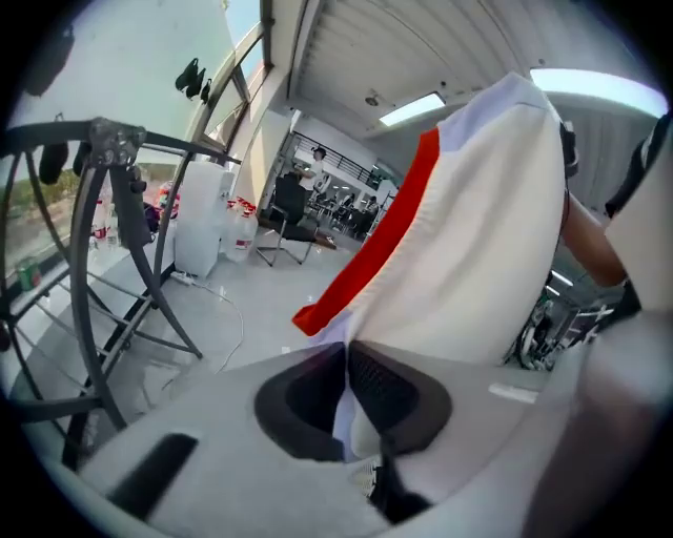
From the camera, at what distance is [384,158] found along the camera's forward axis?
344.1cm

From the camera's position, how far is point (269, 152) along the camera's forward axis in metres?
1.85

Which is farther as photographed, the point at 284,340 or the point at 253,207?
the point at 253,207

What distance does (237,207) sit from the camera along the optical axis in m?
1.44

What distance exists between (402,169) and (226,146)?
154.61 inches

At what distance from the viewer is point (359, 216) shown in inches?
191.72

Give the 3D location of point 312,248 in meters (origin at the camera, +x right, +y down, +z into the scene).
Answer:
(-0.534, -0.321, 2.956)

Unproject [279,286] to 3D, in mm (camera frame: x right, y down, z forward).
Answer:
(-595, 201, 1462)

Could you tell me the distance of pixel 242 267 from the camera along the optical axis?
1430 millimetres

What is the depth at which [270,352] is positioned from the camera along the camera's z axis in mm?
830

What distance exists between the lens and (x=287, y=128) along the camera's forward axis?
5.763ft

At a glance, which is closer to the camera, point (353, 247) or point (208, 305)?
point (208, 305)

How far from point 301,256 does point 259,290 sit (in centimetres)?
110.0

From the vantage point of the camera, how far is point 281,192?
1683 millimetres

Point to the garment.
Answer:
[473, 243]

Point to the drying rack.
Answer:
[106,231]

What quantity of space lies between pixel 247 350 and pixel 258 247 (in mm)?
1459

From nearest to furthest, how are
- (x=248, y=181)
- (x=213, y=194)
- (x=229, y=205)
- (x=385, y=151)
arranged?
(x=213, y=194) → (x=229, y=205) → (x=248, y=181) → (x=385, y=151)

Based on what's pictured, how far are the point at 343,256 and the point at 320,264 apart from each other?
102.1 cm
